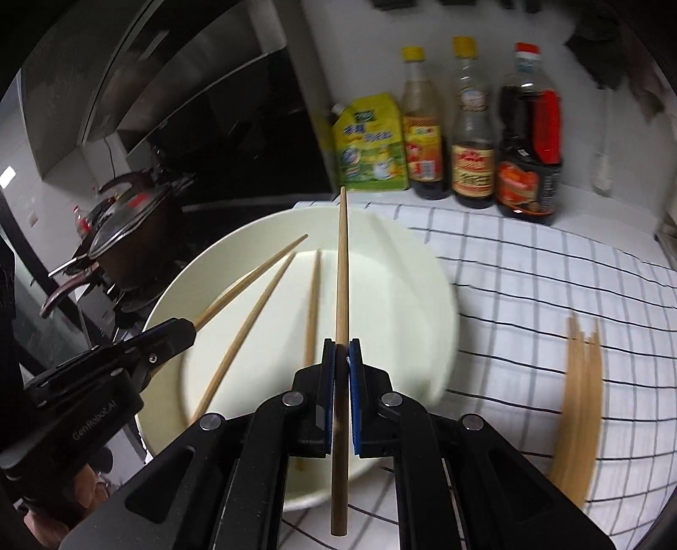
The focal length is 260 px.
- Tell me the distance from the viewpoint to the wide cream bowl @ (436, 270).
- Roughly 17.6 cm
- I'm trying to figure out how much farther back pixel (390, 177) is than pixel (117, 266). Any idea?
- Roughly 12.9 cm
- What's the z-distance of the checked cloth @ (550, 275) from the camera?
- Roughly 22.7 cm
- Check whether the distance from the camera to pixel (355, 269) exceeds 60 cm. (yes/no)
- No
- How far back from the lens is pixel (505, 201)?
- Roughly 29.6 cm
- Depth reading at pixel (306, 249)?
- Roughly 31.2 cm
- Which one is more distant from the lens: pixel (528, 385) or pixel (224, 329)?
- Pixel (224, 329)
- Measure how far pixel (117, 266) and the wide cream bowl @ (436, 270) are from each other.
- Roughly 41.4 cm
